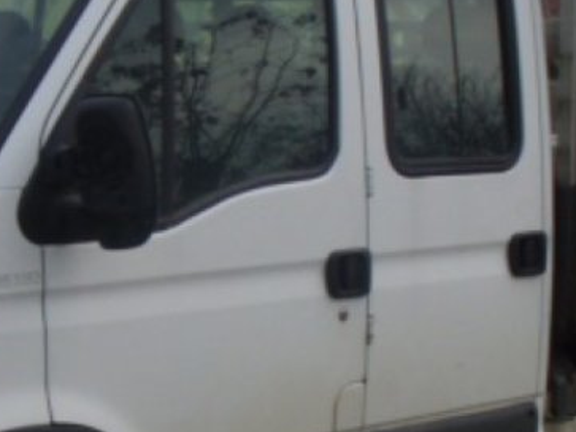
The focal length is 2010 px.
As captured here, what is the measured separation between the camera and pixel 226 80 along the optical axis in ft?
18.2

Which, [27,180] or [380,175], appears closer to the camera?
[27,180]

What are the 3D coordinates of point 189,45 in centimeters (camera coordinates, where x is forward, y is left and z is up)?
(549, 27, 46)

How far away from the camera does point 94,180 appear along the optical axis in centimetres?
492

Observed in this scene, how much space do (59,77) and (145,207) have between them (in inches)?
16.5

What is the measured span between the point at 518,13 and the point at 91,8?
182cm

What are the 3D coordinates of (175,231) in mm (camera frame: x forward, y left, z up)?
(5269, 295, -39)

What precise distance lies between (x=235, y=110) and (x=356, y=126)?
16.7 inches

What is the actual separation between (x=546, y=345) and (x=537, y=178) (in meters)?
0.54

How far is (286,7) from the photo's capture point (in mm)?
5756

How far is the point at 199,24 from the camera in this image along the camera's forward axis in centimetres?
553

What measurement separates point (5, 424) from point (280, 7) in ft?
5.13

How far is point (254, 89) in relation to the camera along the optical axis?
5.61 metres

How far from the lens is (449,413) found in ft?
20.3

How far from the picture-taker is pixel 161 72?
17.7ft

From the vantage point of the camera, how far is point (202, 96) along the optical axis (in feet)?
18.0

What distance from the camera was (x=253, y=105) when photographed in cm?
560

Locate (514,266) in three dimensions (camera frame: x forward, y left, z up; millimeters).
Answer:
(6369, -714, -158)

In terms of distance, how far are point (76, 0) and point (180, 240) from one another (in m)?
0.68

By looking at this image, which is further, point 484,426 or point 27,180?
point 484,426
